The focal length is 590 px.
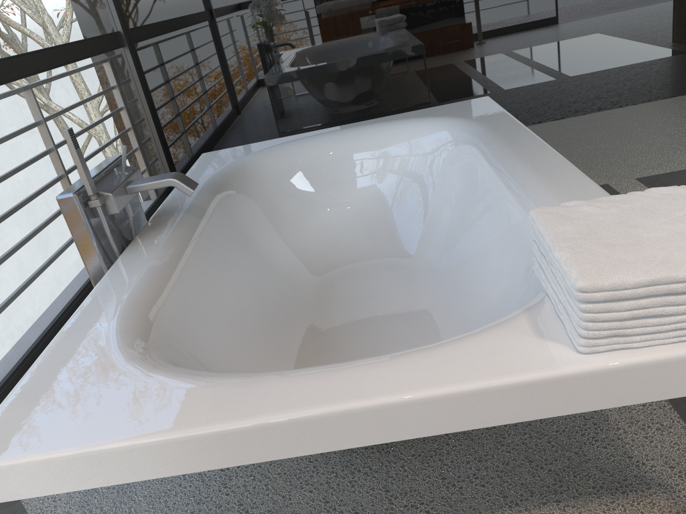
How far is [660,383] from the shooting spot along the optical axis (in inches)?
35.4

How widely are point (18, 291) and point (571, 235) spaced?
421 cm

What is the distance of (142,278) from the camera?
1.55 metres

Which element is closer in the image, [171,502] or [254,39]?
[171,502]

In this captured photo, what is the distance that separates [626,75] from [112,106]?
5054mm

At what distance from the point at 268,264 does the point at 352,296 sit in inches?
13.6

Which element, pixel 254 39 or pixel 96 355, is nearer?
pixel 96 355

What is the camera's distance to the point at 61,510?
61.3 inches

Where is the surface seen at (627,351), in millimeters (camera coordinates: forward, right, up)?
(905, 433, -152)

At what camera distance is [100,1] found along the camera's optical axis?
6551 mm

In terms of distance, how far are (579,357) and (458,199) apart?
1.37 m

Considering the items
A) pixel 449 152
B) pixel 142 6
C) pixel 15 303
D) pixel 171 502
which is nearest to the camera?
pixel 171 502

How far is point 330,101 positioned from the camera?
3806 mm

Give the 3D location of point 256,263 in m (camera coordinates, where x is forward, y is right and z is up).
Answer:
(2.20, -0.32, -0.05)

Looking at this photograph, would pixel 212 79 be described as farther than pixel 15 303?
Yes

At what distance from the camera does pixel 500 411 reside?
921 millimetres

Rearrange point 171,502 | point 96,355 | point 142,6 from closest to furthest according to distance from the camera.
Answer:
point 96,355 < point 171,502 < point 142,6

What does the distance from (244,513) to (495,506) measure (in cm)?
59

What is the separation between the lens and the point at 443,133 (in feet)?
7.83

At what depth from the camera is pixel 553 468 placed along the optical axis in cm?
136

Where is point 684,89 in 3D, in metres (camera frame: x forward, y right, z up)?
(3.77, 2.17, 1.03)

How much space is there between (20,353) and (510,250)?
11.8 ft

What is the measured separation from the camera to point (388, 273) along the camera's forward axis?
2.34 metres
